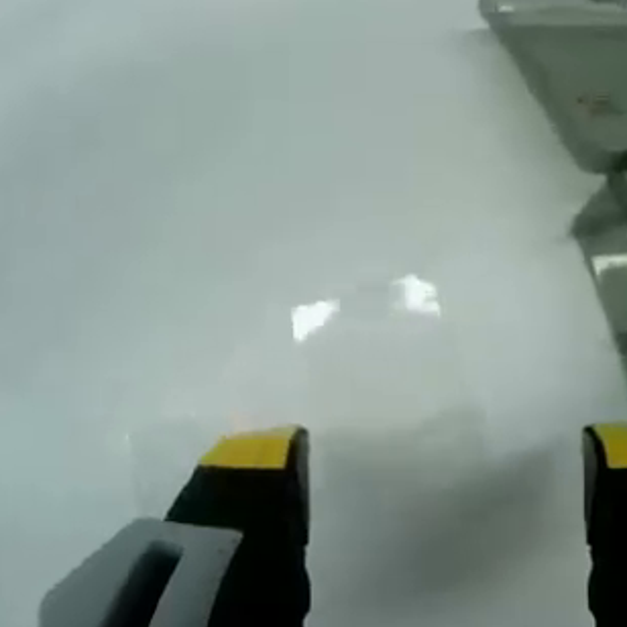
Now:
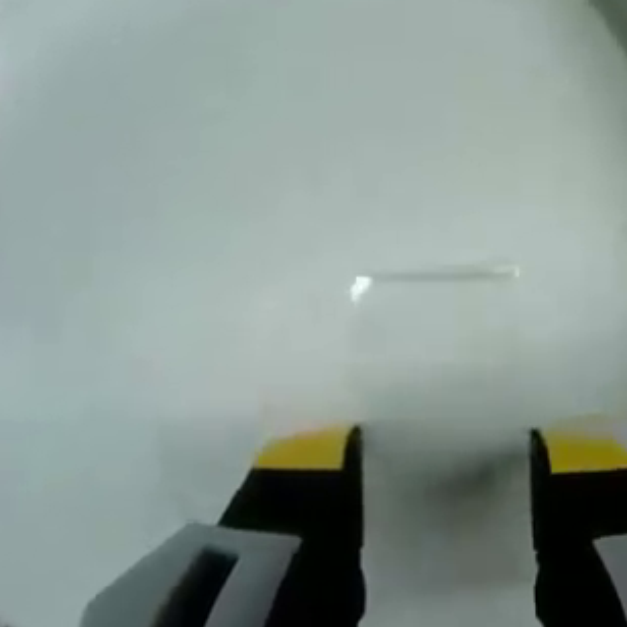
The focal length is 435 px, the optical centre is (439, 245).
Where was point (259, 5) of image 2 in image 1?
[216, 59]
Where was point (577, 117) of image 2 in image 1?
[493, 154]
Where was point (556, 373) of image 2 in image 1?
[484, 377]
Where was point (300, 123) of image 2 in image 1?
[251, 165]
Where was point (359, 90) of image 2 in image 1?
[302, 137]
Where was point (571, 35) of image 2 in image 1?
[489, 84]
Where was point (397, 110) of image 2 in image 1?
[336, 154]
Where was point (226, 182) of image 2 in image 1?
[186, 216]
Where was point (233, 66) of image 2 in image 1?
[192, 114]
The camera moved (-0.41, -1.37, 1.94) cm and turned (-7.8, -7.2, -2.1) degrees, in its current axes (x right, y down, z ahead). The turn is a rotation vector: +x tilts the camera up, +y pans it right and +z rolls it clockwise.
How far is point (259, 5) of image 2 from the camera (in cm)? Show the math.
In image 1: (216, 59)
Lens distortion: too large to triangulate
Depth by eye ~ 16.8 cm
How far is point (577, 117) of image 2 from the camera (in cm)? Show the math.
In image 1: (493, 154)
Lens distortion: too large to triangulate
Depth by eye ~ 15.5 cm
